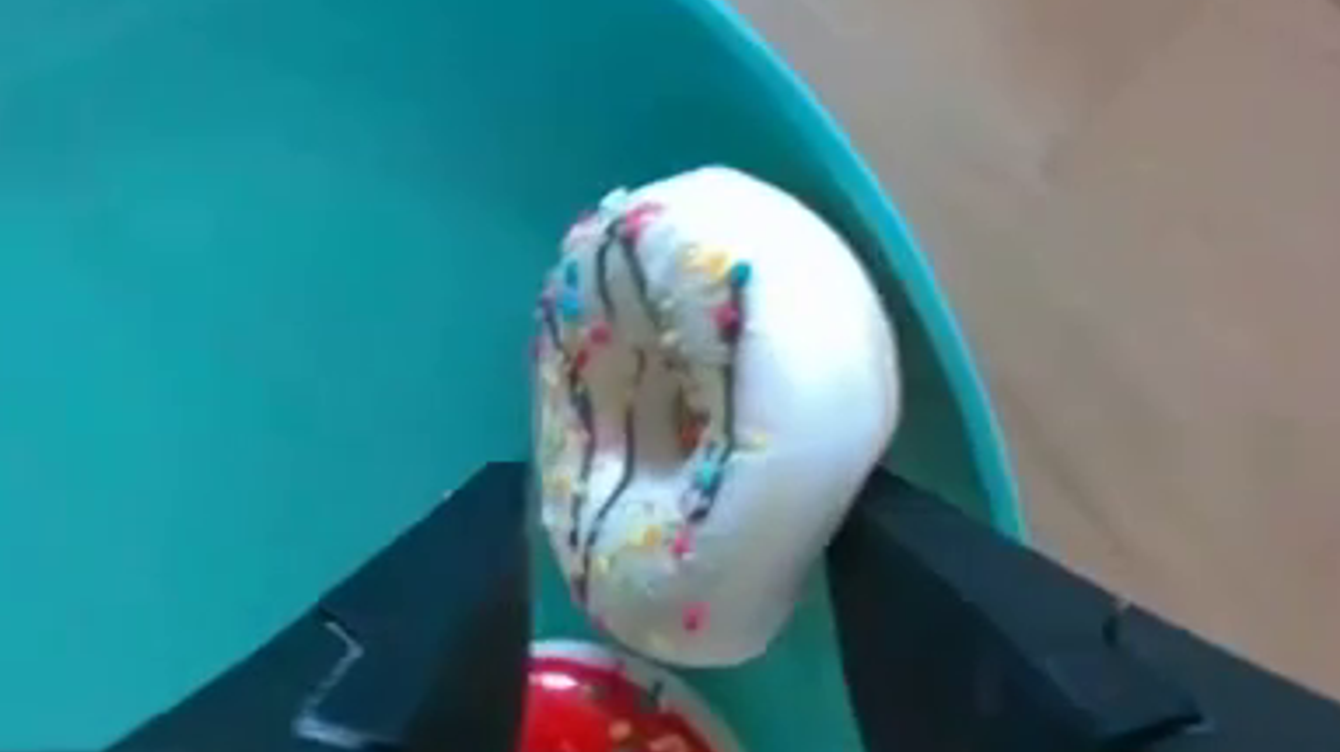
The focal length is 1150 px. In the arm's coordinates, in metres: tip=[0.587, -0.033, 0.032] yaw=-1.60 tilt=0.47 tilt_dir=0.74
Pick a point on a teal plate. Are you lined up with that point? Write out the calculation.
Teal plate: at (127, 159)
Spot straight below the gripper: (703, 523)
Offset right in the image ~ -0.088 m
Offset up in the image ~ 0.041 m
Image right, in the arm's axes = (cos(yaw), sin(yaw)) = (cos(-1.60), sin(-1.60)) = (-0.029, -1.000)
Image up, in the arm's axes = (-sin(yaw), cos(yaw)) = (1.000, -0.029)
Move = offset right * image right + offset up * image up = -0.088 * (-0.029, -1.000) + 0.041 * (1.000, -0.029) = (0.044, 0.087) m
New position = tip + move = (0.587, -0.033) + (0.044, 0.087) = (0.631, 0.054) m
Length of the move = sqrt(0.044**2 + 0.087**2) = 0.097 m
Lined up (within 0.02 m)? 0.097 >= 0.02, so no
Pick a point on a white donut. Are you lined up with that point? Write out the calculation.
White donut: at (718, 376)
Spot straight below the gripper: (703, 523)
Offset right in the image ~ 0.005 m
Offset up in the image ~ 0.016 m
Image right, in the arm's axes = (cos(yaw), sin(yaw)) = (cos(-1.60), sin(-1.60)) = (-0.029, -1.000)
Image up, in the arm's axes = (-sin(yaw), cos(yaw)) = (1.000, -0.029)
Move = offset right * image right + offset up * image up = 0.005 * (-0.029, -1.000) + 0.016 * (1.000, -0.029) = (0.016, -0.005) m
New position = tip + move = (0.587, -0.033) + (0.016, -0.005) = (0.603, -0.038) m
Length of the move = sqrt(0.016**2 + (-0.005)**2) = 0.017 m
Lined up (within 0.02 m)? 0.017 < 0.02, so yes
